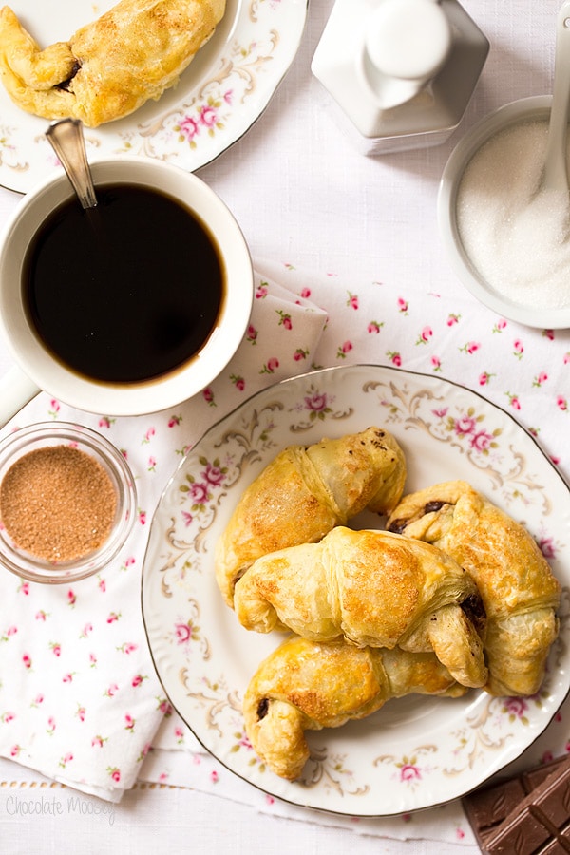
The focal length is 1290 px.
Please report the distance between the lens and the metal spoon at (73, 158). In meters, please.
0.498 meters.
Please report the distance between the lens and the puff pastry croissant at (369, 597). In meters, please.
0.521 meters.
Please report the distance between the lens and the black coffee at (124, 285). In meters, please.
0.523 meters.
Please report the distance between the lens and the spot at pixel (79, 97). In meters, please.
0.568 meters.
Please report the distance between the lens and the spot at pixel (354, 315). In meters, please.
0.578 meters.
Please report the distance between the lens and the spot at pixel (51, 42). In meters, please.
0.576 meters.
